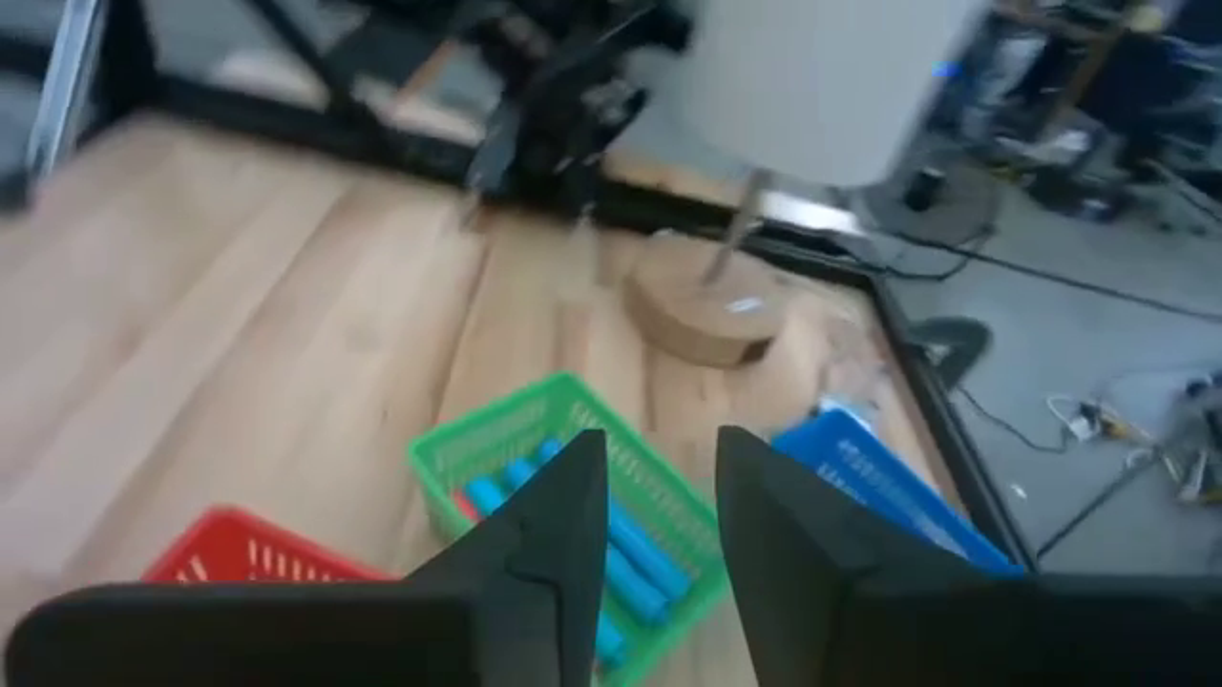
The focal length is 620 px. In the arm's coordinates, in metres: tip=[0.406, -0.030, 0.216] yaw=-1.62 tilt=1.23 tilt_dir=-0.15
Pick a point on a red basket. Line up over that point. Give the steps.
Red basket: at (235, 550)
Spot straight below the gripper: below the picture
Gap right in the picture ≈ -0.121 m
Gap up in the picture ≈ 0.069 m
Picture right, in the arm's axes = (cos(yaw), sin(yaw)) = (cos(-1.62), sin(-1.62)) = (-0.049, -0.999)
Picture up, in the arm's axes = (-sin(yaw), cos(yaw)) = (0.999, -0.049)
Move = gap right * picture right + gap up * picture up = -0.121 * (-0.049, -0.999) + 0.069 * (0.999, -0.049) = (0.075, 0.117) m
Target = tip + move = (0.406, -0.030) + (0.075, 0.117) = (0.481, 0.087) m
Length of the move = sqrt(0.075^2 + 0.117^2) = 0.139 m
Lined up to begin with (within 0.02 m)? 0.139 >= 0.02, so no
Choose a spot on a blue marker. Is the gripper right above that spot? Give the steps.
Blue marker: at (625, 533)
Spot straight below the gripper: below the picture
Gap right in the picture ≈ 0.060 m
Gap up in the picture ≈ 0.122 m
Picture right, in the arm's axes = (cos(yaw), sin(yaw)) = (cos(-1.62), sin(-1.62)) = (-0.049, -0.999)
Picture up, in the arm's axes = (-sin(yaw), cos(yaw)) = (0.999, -0.049)
Move = gap right * picture right + gap up * picture up = 0.060 * (-0.049, -0.999) + 0.122 * (0.999, -0.049) = (0.119, -0.066) m
Target = tip + move = (0.406, -0.030) + (0.119, -0.066) = (0.525, -0.096) m
Length of the move = sqrt(0.119^2 + (-0.066)^2) = 0.136 m
Lined up (within 0.02 m)? 0.136 >= 0.02, so no
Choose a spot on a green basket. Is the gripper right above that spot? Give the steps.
Green basket: at (464, 451)
Spot straight below the gripper: below the picture
Gap right in the picture ≈ -0.035 m
Gap up in the picture ≈ 0.145 m
Picture right, in the arm's axes = (cos(yaw), sin(yaw)) = (cos(-1.62), sin(-1.62)) = (-0.049, -0.999)
Picture up, in the arm's axes = (-sin(yaw), cos(yaw)) = (0.999, -0.049)
Move = gap right * picture right + gap up * picture up = -0.035 * (-0.049, -0.999) + 0.145 * (0.999, -0.049) = (0.147, 0.028) m
Target = tip + move = (0.406, -0.030) + (0.147, 0.028) = (0.553, -0.002) m
Length of the move = sqrt(0.147^2 + 0.028^2) = 0.150 m
Lined up (within 0.02 m)? 0.150 >= 0.02, so no
